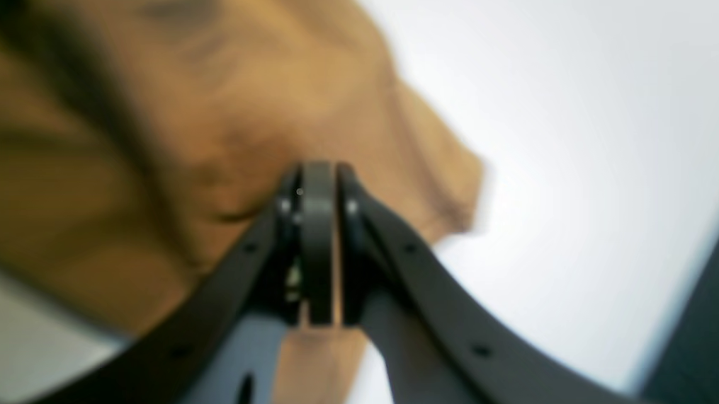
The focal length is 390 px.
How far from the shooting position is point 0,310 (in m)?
0.122

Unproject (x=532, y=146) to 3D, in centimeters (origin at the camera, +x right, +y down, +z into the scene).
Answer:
(11.8, -3.8, 27.9)

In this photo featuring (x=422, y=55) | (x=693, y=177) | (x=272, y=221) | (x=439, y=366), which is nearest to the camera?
(x=439, y=366)

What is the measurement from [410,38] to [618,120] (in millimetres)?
204

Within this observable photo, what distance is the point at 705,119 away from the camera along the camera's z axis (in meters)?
0.387

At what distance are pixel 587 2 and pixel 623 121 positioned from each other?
99mm

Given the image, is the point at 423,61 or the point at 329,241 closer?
the point at 329,241

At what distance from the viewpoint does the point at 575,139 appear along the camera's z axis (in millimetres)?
302

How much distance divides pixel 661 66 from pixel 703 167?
121 millimetres

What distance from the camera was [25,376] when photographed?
12.9cm

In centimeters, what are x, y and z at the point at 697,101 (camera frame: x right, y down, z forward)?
(30.3, -9.0, 37.6)

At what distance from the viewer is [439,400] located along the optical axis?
0.206 ft

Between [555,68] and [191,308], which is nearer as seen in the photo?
[191,308]

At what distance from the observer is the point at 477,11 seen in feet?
0.805

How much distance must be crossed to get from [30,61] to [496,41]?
0.242 meters

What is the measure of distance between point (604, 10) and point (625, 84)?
61mm

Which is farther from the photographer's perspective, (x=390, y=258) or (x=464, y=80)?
(x=464, y=80)

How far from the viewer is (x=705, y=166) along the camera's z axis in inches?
15.57

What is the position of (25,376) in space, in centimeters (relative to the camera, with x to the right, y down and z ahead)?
(-12.2, 6.4, 12.9)

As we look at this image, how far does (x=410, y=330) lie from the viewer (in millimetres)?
71

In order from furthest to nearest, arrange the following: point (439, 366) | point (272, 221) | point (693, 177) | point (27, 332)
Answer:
point (693, 177) → point (27, 332) → point (272, 221) → point (439, 366)

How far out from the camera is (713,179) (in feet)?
1.330

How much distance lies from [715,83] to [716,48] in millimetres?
31
